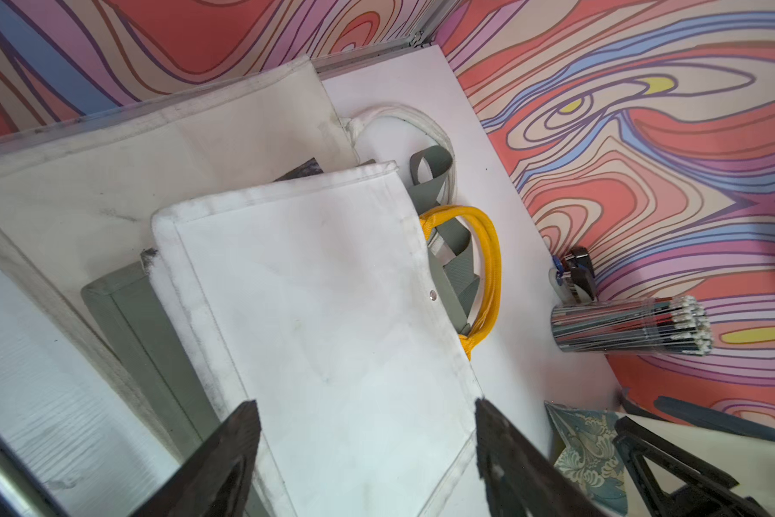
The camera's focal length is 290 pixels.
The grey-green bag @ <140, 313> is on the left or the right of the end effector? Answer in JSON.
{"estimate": "left"}
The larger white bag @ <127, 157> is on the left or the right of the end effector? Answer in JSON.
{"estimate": "left"}
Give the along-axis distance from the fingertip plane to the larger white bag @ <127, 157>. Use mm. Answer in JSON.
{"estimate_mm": 191}
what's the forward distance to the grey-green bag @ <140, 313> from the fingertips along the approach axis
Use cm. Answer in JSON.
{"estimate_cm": 10.6}
